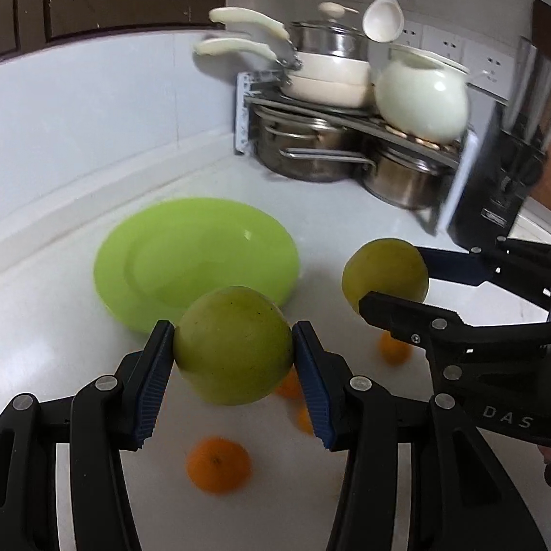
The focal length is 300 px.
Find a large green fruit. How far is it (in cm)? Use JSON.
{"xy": [232, 338], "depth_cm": 9.8}
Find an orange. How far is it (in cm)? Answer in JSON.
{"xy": [218, 464], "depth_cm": 14.6}
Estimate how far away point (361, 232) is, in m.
0.390
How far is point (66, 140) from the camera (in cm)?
32.5
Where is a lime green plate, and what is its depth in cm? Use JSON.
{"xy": [176, 251], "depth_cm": 34.1}
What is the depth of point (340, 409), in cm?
6.5
